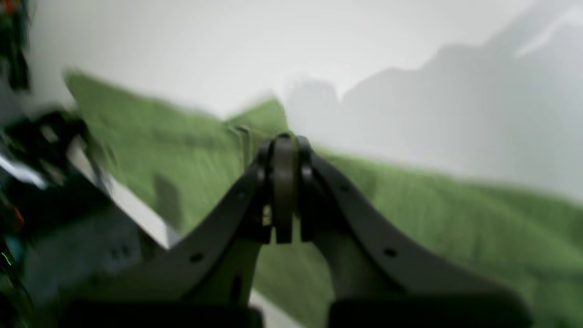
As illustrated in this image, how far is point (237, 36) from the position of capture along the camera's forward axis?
0.645 ft

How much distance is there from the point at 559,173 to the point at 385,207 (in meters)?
0.086

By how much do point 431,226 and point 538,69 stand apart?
3.73 inches

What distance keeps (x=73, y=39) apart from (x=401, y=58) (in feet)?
1.405

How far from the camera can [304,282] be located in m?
0.234

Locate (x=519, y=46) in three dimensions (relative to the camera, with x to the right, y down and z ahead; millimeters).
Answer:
(107, -55, 116)

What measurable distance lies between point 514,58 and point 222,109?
0.654 feet

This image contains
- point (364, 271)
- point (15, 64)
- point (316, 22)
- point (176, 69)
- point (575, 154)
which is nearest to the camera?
point (364, 271)

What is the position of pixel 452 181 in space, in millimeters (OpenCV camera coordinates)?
(96, 10, 149)

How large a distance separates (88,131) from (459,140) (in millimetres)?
483

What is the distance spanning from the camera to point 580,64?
10.7 centimetres

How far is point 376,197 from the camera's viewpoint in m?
0.161

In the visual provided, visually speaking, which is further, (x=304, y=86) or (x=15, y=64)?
(x=15, y=64)

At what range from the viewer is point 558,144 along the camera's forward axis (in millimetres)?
119

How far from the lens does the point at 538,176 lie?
127 millimetres

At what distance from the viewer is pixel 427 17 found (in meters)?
0.131

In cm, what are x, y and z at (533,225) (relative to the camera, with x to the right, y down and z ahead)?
(13.2, 3.3, 13.5)

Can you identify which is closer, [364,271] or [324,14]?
[364,271]

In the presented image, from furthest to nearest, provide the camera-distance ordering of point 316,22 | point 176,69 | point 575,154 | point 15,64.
point 15,64 > point 176,69 > point 316,22 > point 575,154

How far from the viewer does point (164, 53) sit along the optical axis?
0.247 metres

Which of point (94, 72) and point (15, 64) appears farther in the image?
point (15, 64)

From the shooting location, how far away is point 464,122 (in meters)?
0.136

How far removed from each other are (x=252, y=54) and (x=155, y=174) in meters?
0.196
